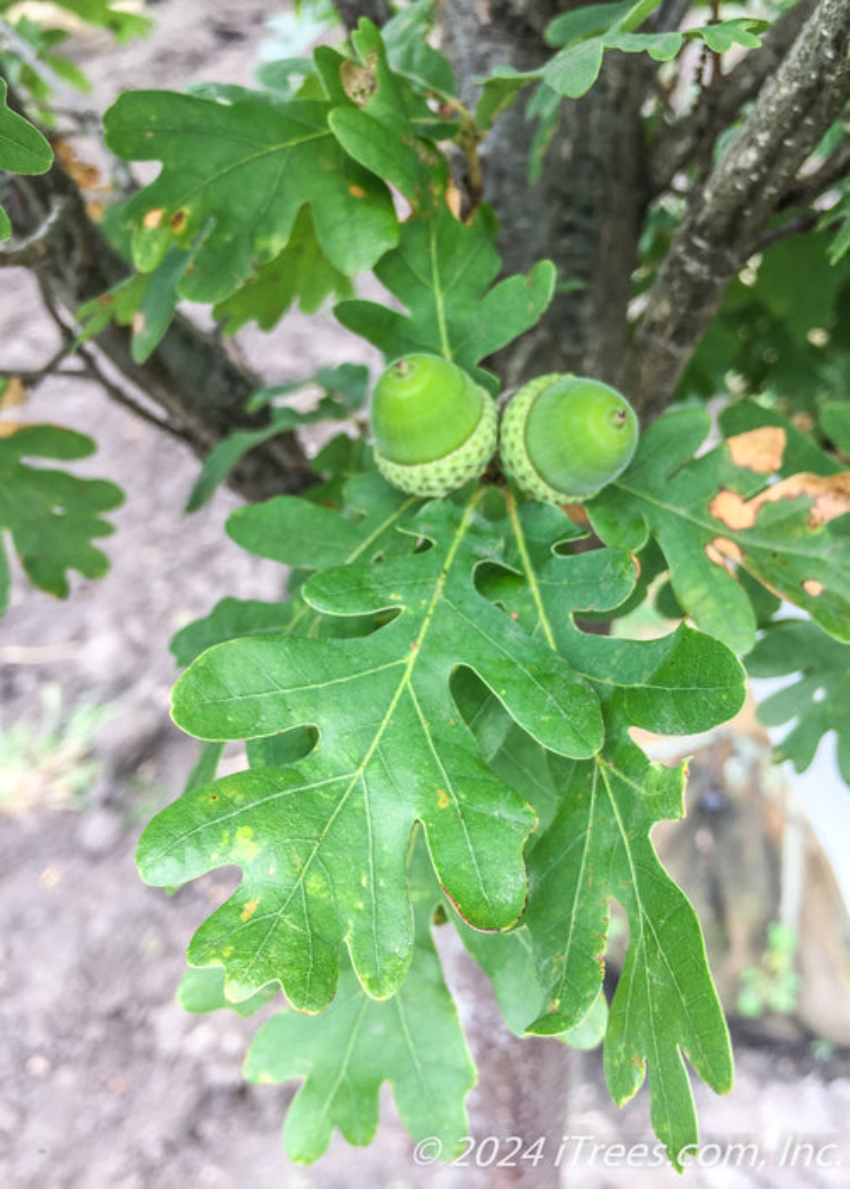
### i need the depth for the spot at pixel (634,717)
Looks like 0.194 metres.

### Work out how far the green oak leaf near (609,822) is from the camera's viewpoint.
0.192 metres, roughly.

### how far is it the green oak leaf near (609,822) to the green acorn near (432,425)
Around 0.069 metres.

